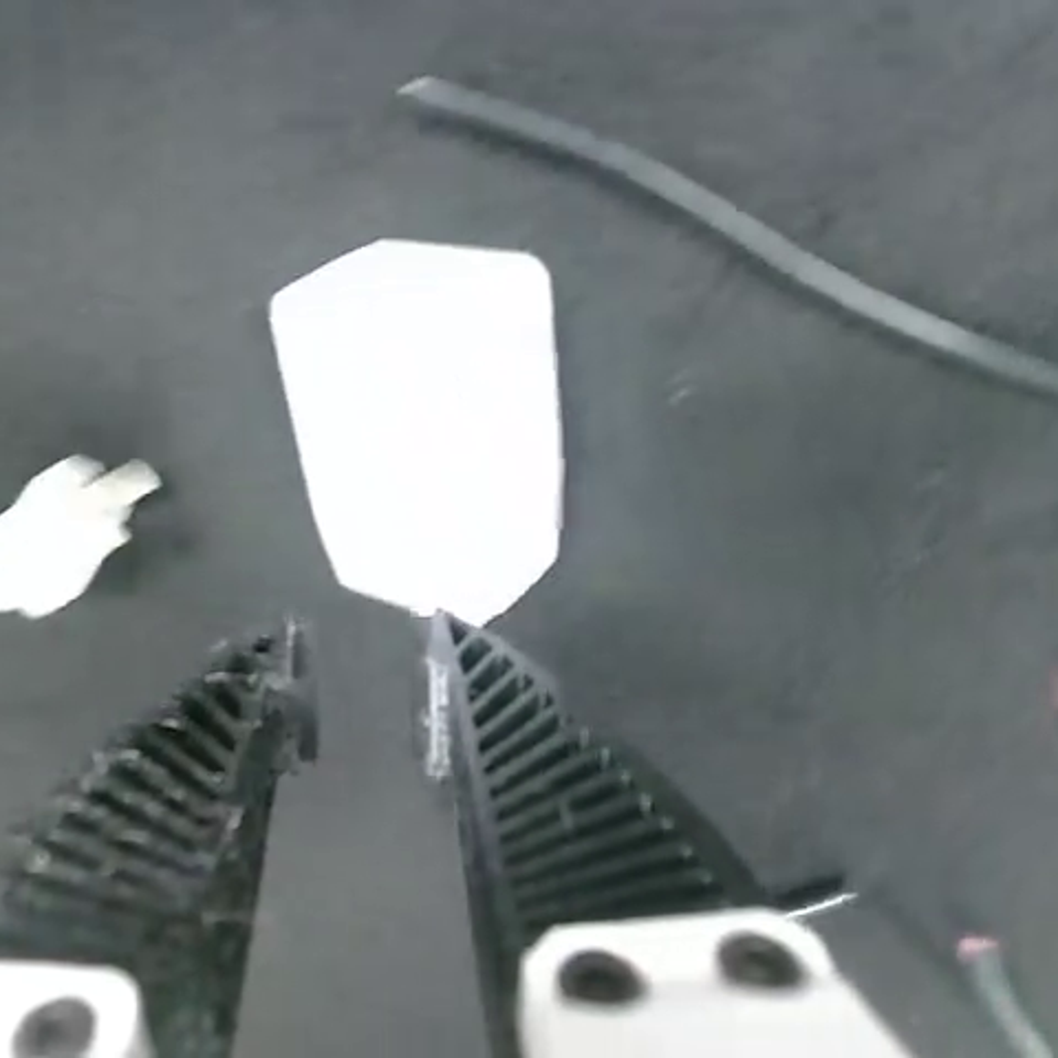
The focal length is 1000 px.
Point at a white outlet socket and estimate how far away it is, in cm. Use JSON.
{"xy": [419, 417], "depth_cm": 15.5}
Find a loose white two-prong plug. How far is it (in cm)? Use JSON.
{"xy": [31, 541], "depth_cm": 17.6}
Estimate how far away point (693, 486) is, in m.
0.156
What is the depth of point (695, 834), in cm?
9.3
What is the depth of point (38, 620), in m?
0.193
